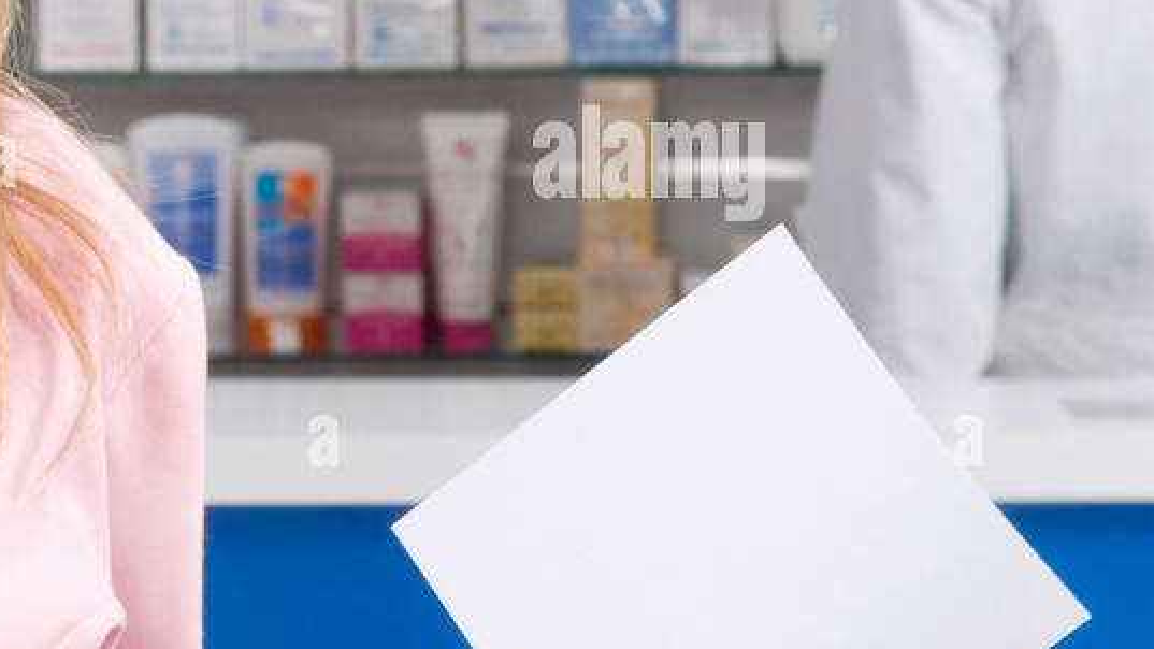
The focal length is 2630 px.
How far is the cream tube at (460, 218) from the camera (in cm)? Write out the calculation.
Edges: (464, 111), (464, 354)
Real span ≈ 31.9 cm
Apparent span = 354 − 111 = 243 px
Depth = focal length × real span / apparent span = 2630 × 31.9 / 243 = 345.3 cm
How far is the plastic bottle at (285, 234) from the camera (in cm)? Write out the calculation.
Edges: (285, 140), (285, 356)
Real span ≈ 28.5 cm
Apparent span = 356 − 140 = 216 px
Depth = focal length × real span / apparent span = 2630 × 28.5 / 216 = 347.0 cm
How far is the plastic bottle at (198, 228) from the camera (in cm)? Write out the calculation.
Edges: (216, 116), (212, 352)
Real span ≈ 31.1 cm
Apparent span = √((216 − 212)² + (352 − 116)²) = 236 px
Depth = focal length × real span / apparent span = 2630 × 31.1 / 236 = 346.6 cm
